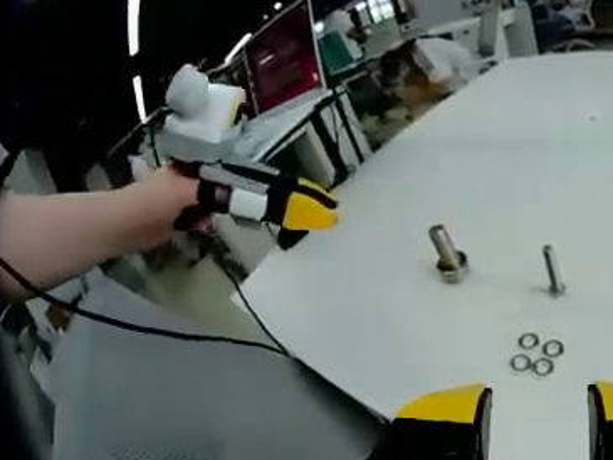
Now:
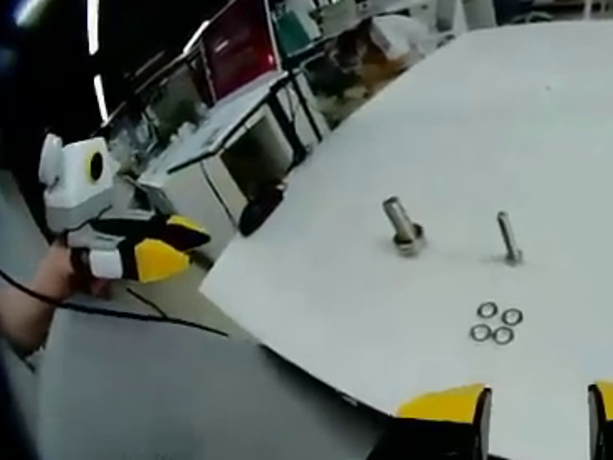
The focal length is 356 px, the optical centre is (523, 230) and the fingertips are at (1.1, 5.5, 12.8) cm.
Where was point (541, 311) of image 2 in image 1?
[582, 342]
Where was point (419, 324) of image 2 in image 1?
[458, 351]
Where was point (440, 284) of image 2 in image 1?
[482, 313]
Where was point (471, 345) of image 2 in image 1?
[509, 374]
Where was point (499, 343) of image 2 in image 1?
[539, 374]
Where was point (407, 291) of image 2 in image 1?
[447, 318]
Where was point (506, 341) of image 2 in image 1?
[545, 372]
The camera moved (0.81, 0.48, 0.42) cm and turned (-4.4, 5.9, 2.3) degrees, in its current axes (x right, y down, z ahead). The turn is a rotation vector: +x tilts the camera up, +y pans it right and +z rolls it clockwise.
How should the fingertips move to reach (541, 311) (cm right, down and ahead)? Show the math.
In image 1: (582, 342)
Lens distortion: small
Without the rotation = (582, 342) rotated by (4.4, -5.9, -2.3) degrees = (548, 310)
Shift in x = 548 − 541 = 7 px, too small to triangulate
Depth by eye ≈ 30.2 cm
Right of the camera = (x − centre x) × depth ÷ focal length = (541 − 523) × 30.2 ÷ 356 = 1.5 cm
Down from the camera = (y − centre y) × depth ÷ focal length = (311 − 230) × 30.2 ÷ 356 = 6.9 cm
From the fingertips = (right, down, depth) − fingertips = (1.5, 6.9, 30.2) − (1.1, 5.5, 12.8) = (0.4, 1.4, 17.4) cm
Would closing now pinch that exact spot? no
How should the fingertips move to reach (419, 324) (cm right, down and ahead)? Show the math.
In image 1: (458, 351)
Lens distortion: small
Without the rotation = (458, 351) rotated by (4.4, -5.9, -2.3) degrees = (426, 327)
Shift in x = 426 − 419 = 7 px, too small to triangulate
Depth by eye ≈ 31.3 cm
Right of the camera ≈ -9.7 cm
Down from the camera ≈ 8.8 cm
From the fingertips = (right, down, depth) − fingertips = (-9.7, 8.8, 31.3) − (1.1, 5.5, 12.8) = (-10.8, 3.3, 18.5) cm
Would closing now pinch that exact spot? no
